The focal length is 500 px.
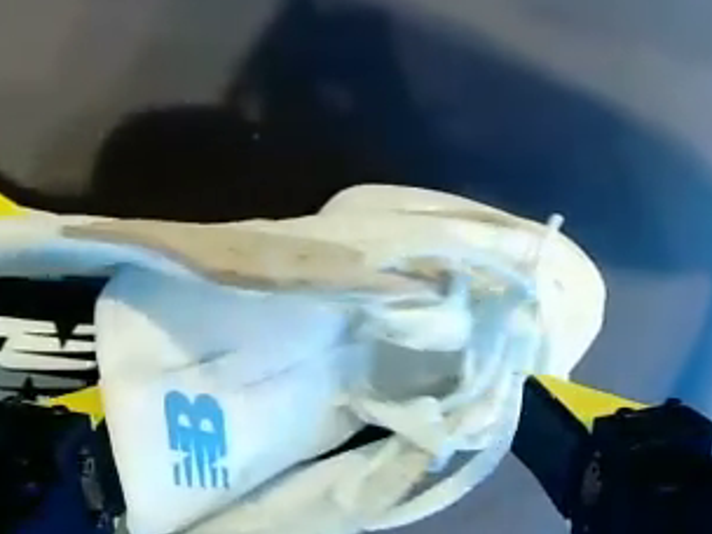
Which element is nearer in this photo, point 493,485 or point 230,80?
point 230,80

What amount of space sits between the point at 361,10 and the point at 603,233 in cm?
19.1

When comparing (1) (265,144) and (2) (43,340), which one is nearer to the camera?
(2) (43,340)

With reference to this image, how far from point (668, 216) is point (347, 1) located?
0.27 m

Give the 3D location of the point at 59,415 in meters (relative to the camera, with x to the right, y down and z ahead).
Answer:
(-0.055, 0.030, 0.078)

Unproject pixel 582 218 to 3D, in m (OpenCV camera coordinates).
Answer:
(0.130, -0.025, 0.262)

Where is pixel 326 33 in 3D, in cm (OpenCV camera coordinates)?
(-1.2, -9.6, 18.8)

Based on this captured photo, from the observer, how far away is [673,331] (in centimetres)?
32.6

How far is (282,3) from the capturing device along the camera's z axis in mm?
178

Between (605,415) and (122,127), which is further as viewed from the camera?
(122,127)

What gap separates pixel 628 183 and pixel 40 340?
0.32 m

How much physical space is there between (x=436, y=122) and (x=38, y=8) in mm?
178

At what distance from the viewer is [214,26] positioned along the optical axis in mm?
169

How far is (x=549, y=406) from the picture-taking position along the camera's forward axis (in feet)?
0.32

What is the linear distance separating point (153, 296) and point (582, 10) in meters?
0.28

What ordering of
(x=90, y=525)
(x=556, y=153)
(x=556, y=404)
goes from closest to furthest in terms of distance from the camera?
(x=90, y=525) < (x=556, y=404) < (x=556, y=153)

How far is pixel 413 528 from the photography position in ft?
0.80

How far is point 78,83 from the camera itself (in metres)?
0.15

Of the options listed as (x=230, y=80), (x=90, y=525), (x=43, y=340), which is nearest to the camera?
(x=90, y=525)

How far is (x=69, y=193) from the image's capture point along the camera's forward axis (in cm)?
15.8

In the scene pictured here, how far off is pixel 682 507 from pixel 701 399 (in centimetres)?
42.8

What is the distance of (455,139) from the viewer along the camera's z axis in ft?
0.72

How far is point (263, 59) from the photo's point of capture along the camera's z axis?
17.9cm
